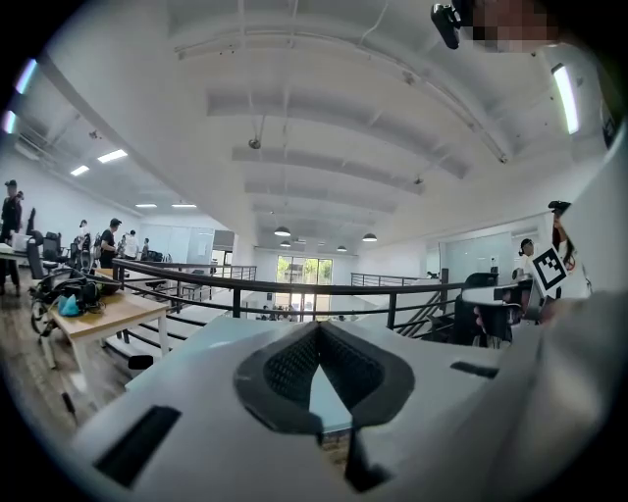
1. does the point at column 373, row 164 sit further than 1.8 m away from the lens
Yes.
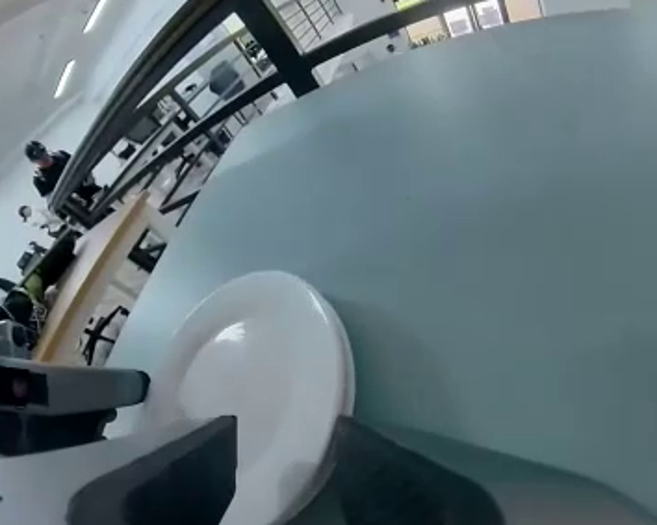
2. does the point at column 294, row 466 sit further than 0.23 m away from the lens
No.
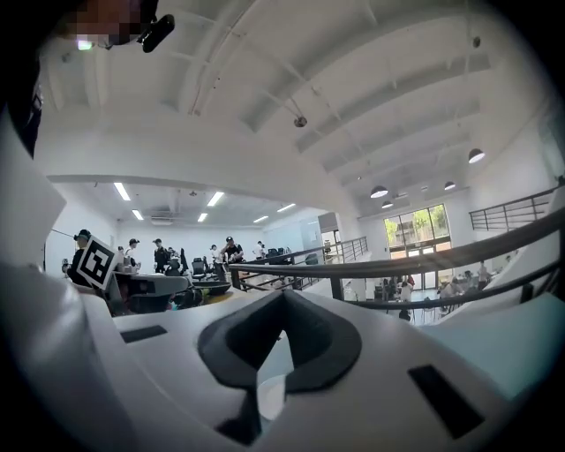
3. does the point at column 240, row 121 sit further than 1 m away from the lens
Yes.
